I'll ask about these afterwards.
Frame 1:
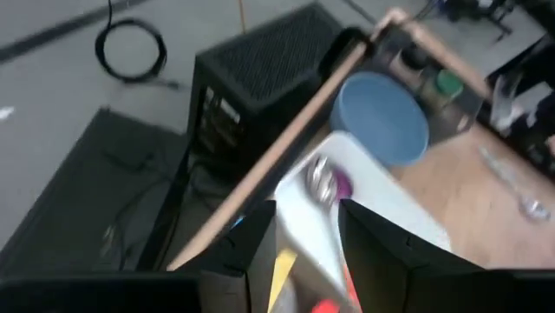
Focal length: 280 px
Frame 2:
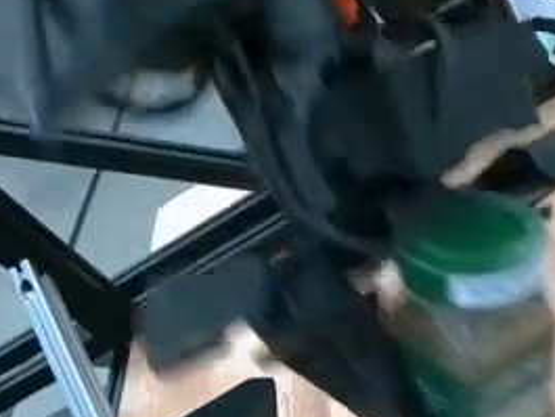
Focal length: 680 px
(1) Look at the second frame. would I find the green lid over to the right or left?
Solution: Right.
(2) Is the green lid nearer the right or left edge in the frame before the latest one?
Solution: Right.
